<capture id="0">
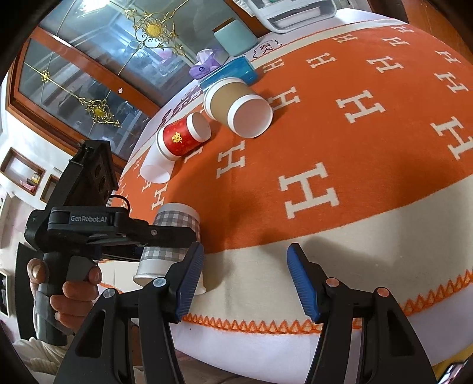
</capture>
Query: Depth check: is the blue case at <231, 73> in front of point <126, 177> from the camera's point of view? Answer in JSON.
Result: {"result": true}
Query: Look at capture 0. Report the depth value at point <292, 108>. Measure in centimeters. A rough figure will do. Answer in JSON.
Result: {"result_cm": 20}
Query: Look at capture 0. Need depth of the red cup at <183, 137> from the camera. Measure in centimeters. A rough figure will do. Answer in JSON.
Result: {"result_cm": 26}
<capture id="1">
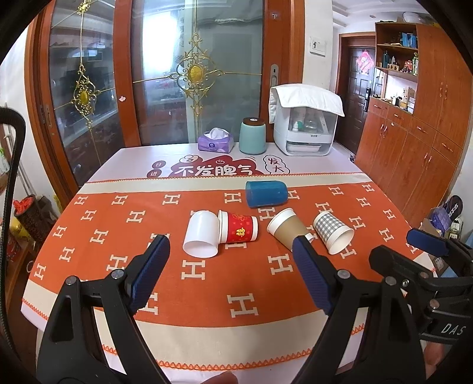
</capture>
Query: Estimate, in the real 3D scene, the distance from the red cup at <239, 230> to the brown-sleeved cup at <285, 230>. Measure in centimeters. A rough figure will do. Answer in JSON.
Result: {"result_cm": 9}
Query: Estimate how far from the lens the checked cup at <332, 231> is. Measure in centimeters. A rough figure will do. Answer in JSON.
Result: {"result_cm": 33}
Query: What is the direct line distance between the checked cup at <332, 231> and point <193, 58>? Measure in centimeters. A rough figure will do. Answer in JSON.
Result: {"result_cm": 81}
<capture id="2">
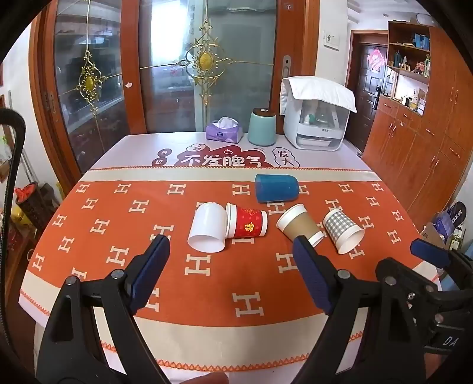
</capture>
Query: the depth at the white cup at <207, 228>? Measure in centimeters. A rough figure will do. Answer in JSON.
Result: {"result_cm": 31}
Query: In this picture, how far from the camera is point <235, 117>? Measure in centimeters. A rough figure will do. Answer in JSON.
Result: {"result_cm": 83}
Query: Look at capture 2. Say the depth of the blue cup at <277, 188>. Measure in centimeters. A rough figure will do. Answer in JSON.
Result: {"result_cm": 43}
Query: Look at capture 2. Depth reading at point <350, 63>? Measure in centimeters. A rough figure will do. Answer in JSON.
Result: {"result_cm": 217}
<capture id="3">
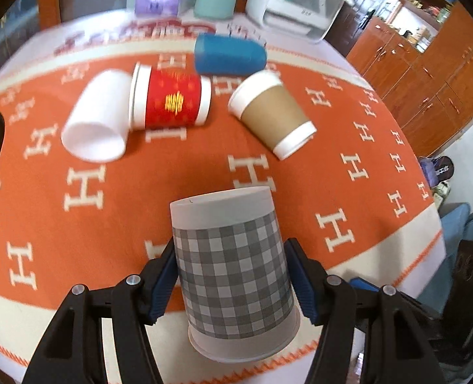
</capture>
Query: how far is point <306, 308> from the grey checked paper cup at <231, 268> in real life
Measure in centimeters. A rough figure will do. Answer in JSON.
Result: {"result_cm": 4}
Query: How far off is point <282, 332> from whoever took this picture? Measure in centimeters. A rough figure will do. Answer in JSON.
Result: {"result_cm": 8}
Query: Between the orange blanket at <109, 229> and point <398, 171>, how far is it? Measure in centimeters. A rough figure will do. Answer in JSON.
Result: {"result_cm": 47}
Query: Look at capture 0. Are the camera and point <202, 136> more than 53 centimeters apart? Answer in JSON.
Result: {"result": false}
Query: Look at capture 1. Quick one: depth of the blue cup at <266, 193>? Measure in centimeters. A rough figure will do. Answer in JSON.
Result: {"result_cm": 45}
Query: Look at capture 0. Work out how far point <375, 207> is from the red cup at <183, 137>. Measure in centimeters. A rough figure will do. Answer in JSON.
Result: {"result_cm": 27}
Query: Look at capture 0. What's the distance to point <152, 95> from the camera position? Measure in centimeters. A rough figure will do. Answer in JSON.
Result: {"result_cm": 73}
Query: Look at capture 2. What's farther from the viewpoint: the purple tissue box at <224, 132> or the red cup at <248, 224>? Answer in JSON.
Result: {"result": "purple tissue box"}
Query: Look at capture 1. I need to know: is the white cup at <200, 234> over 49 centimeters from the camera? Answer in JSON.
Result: {"result": false}
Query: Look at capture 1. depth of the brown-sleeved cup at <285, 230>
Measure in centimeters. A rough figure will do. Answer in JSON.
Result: {"result_cm": 35}
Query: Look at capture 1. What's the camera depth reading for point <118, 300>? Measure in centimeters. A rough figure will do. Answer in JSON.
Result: {"result_cm": 5}
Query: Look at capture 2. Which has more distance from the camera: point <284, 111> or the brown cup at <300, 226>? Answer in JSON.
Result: {"result": "point <284, 111>"}
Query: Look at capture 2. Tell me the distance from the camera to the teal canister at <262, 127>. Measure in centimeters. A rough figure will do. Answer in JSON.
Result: {"result_cm": 66}
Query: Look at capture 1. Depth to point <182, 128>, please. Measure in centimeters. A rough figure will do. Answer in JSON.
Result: {"result_cm": 84}
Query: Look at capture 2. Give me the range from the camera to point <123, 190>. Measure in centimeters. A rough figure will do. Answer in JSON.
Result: {"result_cm": 46}
